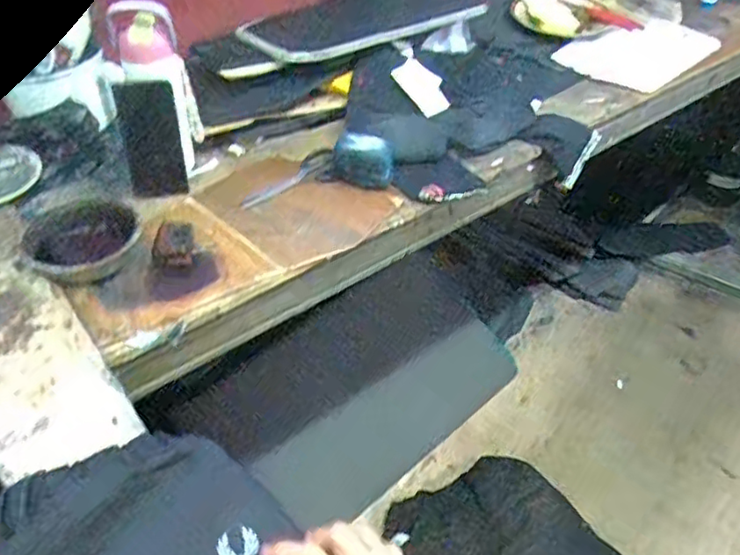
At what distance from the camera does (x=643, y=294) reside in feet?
6.577

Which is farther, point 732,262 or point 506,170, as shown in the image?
point 732,262

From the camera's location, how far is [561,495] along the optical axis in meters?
1.484

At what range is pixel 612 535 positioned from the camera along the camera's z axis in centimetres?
144.4

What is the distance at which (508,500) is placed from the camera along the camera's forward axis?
143.8 cm

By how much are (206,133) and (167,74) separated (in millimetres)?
144

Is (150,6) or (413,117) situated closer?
(150,6)

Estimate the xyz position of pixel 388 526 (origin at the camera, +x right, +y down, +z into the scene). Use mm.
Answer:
(40, 548, 1403)

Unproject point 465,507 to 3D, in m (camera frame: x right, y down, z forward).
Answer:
(0.212, 0.510, 1.418)

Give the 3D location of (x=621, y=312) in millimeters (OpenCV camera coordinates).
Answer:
(792, 109, 2007)

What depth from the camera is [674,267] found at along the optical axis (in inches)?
78.72

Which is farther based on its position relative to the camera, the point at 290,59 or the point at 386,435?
the point at 386,435

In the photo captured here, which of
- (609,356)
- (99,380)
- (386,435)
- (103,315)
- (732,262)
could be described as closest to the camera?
(99,380)

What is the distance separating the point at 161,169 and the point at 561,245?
1417 millimetres

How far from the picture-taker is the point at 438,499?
1435 mm

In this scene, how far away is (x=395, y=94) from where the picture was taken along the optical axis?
1128 millimetres

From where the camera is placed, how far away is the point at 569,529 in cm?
141.5

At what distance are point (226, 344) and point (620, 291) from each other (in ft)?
4.994

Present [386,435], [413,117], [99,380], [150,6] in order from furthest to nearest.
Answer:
1. [386,435]
2. [413,117]
3. [150,6]
4. [99,380]

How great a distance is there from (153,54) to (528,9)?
0.885 meters

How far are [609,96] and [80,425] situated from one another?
102.1cm

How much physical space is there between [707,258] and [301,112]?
1.768 m

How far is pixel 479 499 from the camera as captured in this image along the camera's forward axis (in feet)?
4.711
